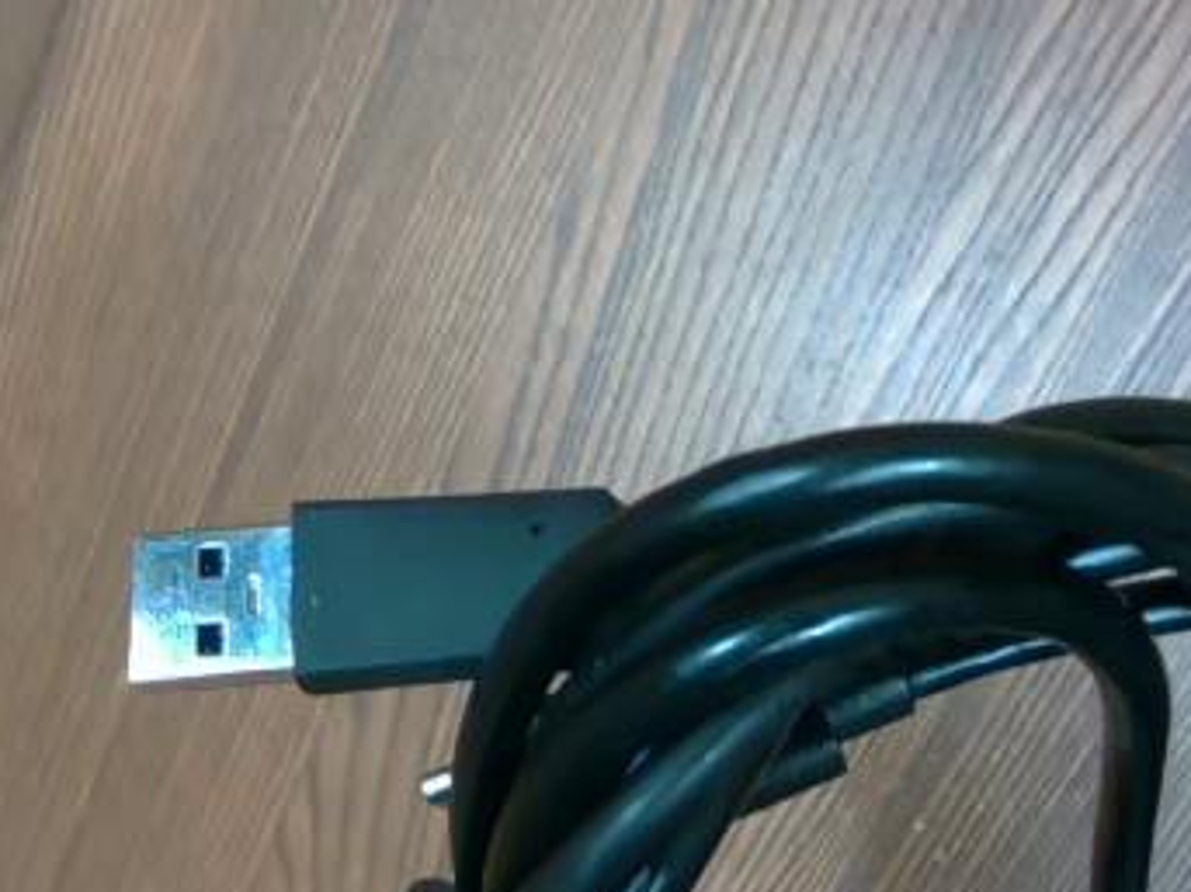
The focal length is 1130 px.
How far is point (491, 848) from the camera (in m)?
0.083
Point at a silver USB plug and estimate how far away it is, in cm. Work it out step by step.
Location: (210, 577)
Edge pixels: (131, 608), (291, 603)
Size in pixels = sqrt((291 - 131)^2 + (608 - 603)^2) = 160 px
True size ≈ 1.2 cm
Depth = focal length * true size / size in pixels = 1130 * 1.2 / 160 = 8.5 cm
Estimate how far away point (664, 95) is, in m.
0.387
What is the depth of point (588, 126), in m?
0.397
